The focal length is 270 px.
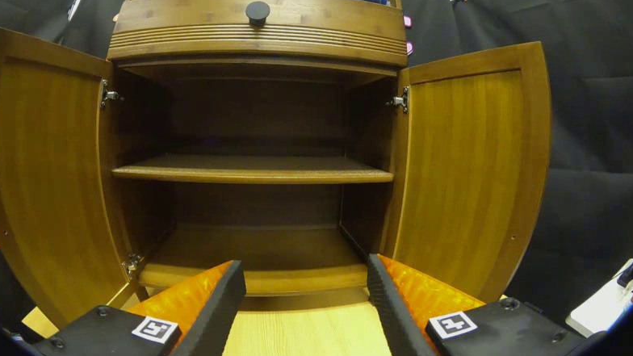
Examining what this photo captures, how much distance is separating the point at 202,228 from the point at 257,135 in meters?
0.42

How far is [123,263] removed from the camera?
40.2 cm

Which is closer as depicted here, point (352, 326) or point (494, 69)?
point (494, 69)

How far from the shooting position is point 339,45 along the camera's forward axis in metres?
0.41

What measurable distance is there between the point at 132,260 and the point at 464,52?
1.64m

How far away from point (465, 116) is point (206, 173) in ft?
1.48

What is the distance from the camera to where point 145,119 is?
1.723 feet

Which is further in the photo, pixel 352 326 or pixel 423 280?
pixel 352 326

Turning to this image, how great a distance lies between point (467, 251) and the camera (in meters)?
0.34

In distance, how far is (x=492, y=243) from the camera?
0.29m

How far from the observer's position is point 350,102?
0.76 meters

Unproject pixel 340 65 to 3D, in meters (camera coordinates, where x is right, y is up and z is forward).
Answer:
(0.046, 0.231, 0.428)

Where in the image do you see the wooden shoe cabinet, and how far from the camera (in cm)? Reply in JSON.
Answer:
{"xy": [259, 29], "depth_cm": 36.9}

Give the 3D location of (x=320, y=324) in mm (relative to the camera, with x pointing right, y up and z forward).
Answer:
(15, -408, 535)

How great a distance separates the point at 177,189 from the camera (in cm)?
79.0

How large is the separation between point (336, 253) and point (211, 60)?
0.66m

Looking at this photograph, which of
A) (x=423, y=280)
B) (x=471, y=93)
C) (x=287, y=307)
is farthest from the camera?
(x=287, y=307)

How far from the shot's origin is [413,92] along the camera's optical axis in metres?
0.44
